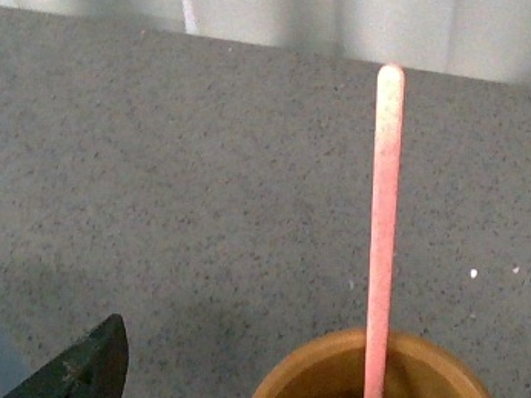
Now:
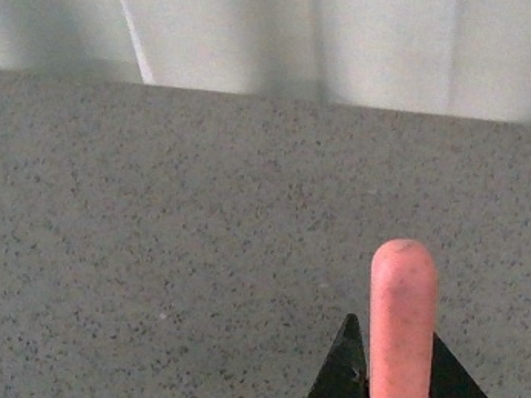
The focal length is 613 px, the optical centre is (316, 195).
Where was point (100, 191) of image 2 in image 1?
[151, 116]
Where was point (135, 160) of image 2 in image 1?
[181, 93]
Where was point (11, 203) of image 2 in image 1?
[76, 121]
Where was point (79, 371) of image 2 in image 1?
[136, 248]
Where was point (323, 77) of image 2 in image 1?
[340, 36]
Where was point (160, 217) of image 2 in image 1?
[202, 138]
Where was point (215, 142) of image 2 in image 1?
[249, 83]
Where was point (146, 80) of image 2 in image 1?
[189, 30]
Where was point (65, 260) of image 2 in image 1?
[123, 167]
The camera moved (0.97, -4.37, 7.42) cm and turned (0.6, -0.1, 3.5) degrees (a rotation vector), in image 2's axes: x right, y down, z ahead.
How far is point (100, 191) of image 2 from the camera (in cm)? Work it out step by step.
Same point in image 1: (151, 116)
Lens distortion: small
With the camera's turn undone = (151, 116) rotated by (-0.6, 0.1, -3.5) degrees = (148, 133)
Shift in y = 133 − 191 = -58 px
Pixels from centre = 133 − 195 = -62 px
Depth = (focal length × move down − pixels from centre × move ahead) ÷ shift = (613 × (-4.37) − (-62) × 7.42) ÷ (-58) = (-2678.81 − (-460.04)) ÷ (-58) = -2218.77 ÷ (-58) = 38.3 cm
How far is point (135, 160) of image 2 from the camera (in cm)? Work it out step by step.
Same point in image 1: (181, 93)
Lens distortion: small
With the camera's turn undone = (181, 93) rotated by (-0.6, 0.1, -3.5) degrees = (177, 108)
Shift in y = 108 − 160 = -52 px
Pixels from centre = 108 − 195 = -87 px
Depth = (focal length × move down − pixels from centre × move ahead) ÷ shift = (613 × (-4.37) − (-87) × 7.42) ÷ (-52) = (-2678.81 − (-645.54)) ÷ (-52) = -2033.27 ÷ (-52) = 39.1 cm
